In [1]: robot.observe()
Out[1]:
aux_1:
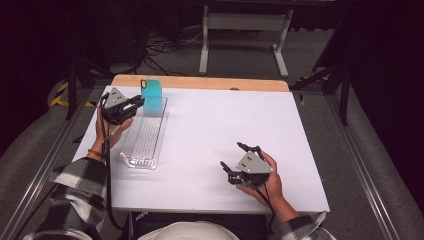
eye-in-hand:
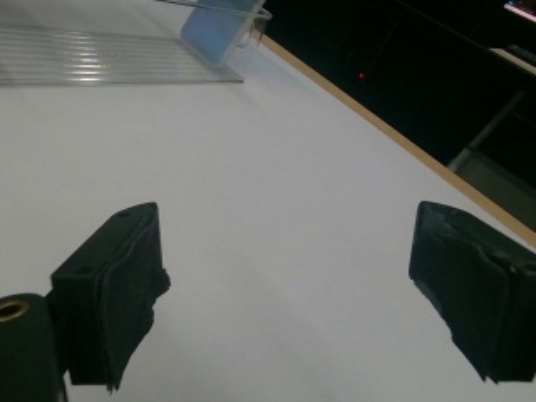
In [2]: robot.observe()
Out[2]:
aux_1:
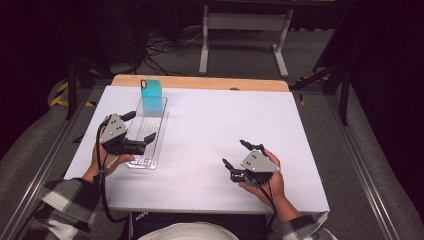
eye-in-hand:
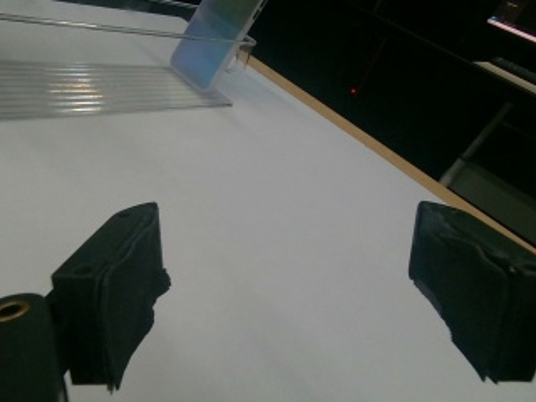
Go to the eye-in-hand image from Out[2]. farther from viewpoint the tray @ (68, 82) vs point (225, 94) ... point (225, 94)
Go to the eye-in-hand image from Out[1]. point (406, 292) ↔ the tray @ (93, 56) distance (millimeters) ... 315
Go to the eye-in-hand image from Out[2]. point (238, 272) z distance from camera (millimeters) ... 225
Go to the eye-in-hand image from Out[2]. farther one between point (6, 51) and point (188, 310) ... point (6, 51)
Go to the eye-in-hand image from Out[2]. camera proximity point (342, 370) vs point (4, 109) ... point (342, 370)
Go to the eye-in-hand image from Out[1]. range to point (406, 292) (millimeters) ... 248
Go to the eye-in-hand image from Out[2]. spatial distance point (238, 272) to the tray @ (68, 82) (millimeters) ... 239
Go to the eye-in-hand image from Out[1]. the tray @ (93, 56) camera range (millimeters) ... 310
